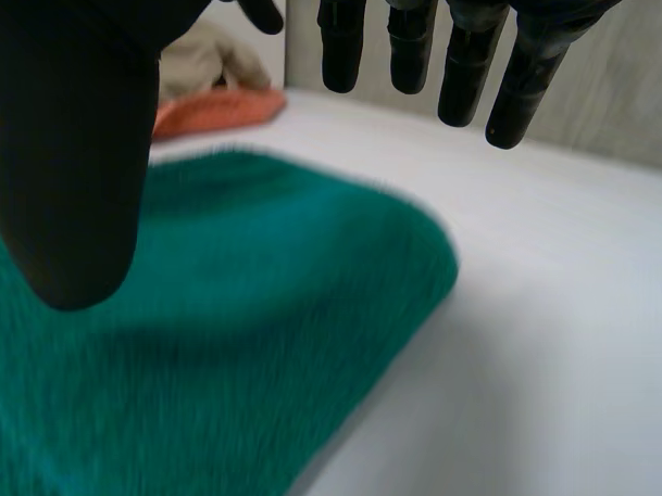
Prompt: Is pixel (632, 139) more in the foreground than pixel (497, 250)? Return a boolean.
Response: false

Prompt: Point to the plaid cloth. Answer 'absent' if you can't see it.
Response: absent

